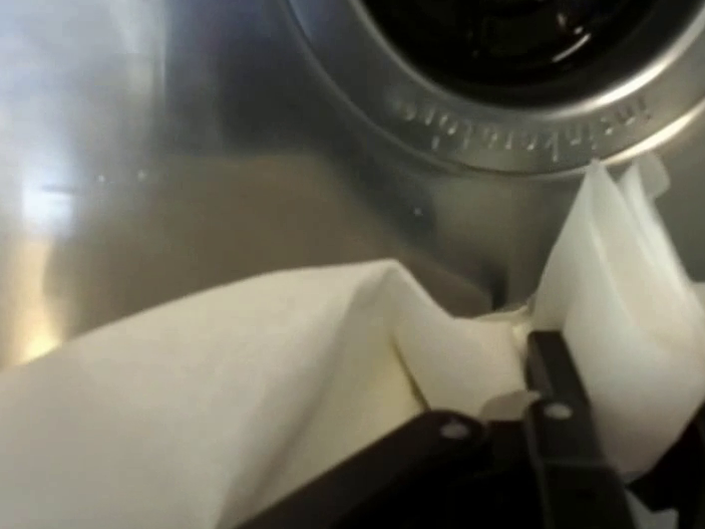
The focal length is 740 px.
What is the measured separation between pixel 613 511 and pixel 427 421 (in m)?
0.037

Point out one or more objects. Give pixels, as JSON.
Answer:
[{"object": "white towel", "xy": [89, 463]}, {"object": "drain ring", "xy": [532, 137]}]

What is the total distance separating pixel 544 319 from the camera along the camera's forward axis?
162 mm

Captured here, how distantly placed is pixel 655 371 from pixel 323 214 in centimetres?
7.9

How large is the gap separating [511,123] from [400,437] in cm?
8.1

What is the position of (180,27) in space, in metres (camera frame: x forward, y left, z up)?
(0.147, 0.032, 0.045)

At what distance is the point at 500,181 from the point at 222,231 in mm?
64

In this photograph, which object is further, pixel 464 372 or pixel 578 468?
pixel 464 372

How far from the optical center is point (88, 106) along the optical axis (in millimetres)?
151

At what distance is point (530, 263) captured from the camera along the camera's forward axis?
0.179m

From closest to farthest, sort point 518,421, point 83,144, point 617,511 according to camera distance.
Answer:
point 617,511 < point 518,421 < point 83,144

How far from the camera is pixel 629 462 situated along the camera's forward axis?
122 mm

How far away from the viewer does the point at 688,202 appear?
178 millimetres

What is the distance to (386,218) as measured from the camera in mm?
169

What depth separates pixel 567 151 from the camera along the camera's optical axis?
0.168 m

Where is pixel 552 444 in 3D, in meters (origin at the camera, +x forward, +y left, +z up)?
(0.111, -0.031, -0.028)

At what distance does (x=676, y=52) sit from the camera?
16.4cm

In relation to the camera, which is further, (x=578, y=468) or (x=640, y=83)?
(x=640, y=83)
